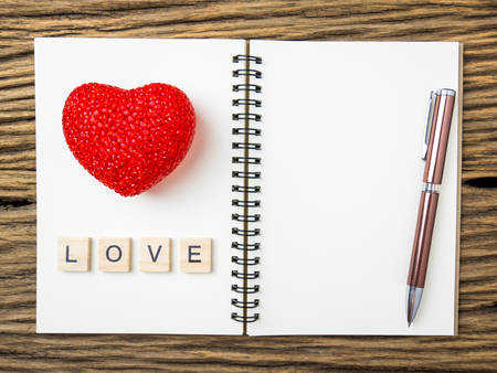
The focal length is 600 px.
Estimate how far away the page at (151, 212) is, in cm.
36.0
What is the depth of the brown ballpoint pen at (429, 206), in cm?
35.3
